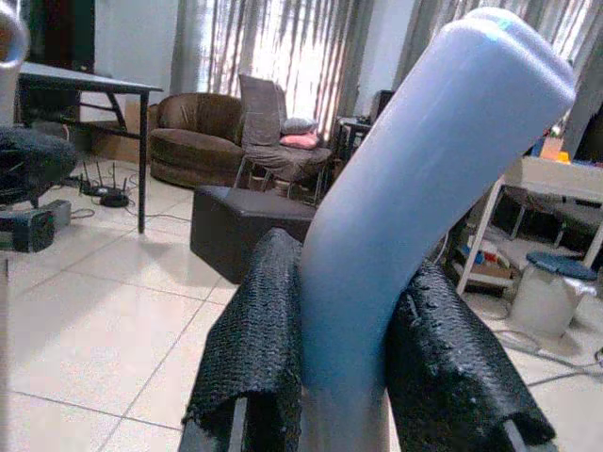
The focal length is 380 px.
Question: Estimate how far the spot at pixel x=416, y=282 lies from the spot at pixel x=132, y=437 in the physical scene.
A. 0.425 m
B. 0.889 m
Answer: B

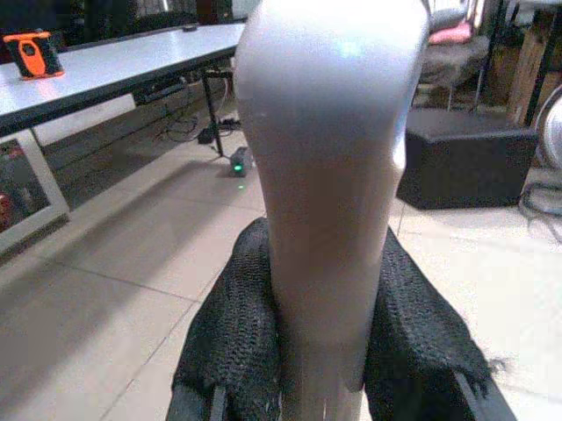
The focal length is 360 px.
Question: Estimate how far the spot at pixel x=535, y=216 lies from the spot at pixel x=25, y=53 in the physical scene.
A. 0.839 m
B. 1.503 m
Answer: B

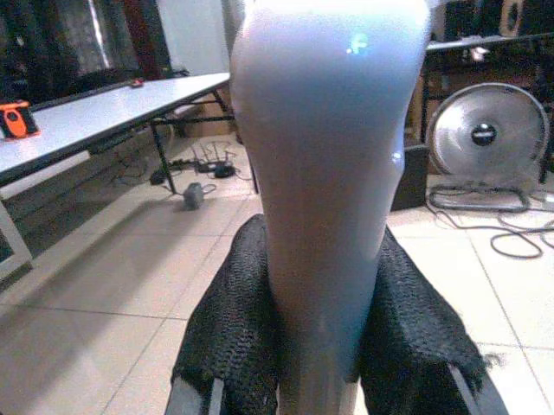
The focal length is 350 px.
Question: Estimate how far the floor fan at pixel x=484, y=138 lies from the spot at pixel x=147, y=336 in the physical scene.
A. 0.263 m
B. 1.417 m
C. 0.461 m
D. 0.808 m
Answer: B

